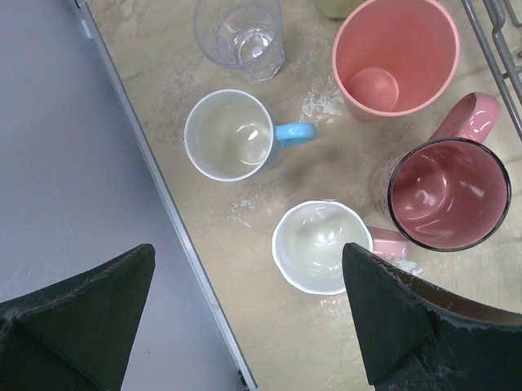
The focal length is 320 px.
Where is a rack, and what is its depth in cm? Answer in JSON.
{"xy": [501, 76], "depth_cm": 27.1}
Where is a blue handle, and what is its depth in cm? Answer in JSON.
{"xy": [290, 134], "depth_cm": 27.8}
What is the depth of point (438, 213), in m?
0.34
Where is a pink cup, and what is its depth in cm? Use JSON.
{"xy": [397, 46], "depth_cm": 28.6}
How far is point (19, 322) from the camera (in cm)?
6.7
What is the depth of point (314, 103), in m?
0.36
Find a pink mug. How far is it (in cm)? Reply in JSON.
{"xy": [443, 191], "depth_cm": 34.0}
